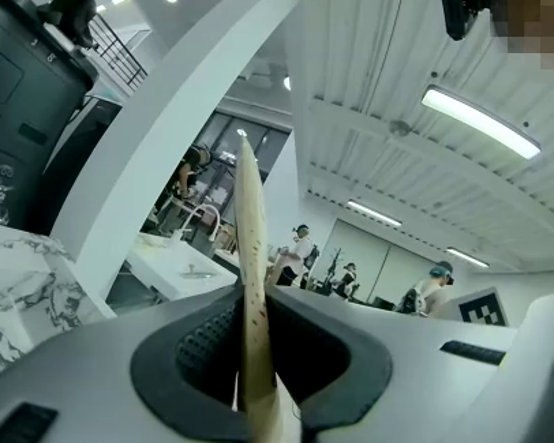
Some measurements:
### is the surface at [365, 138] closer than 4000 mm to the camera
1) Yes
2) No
1

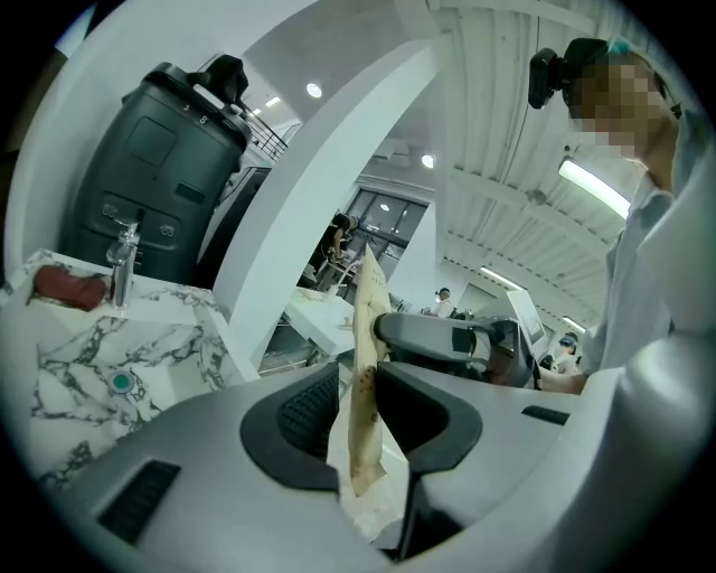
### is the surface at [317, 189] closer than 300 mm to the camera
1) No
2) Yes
1

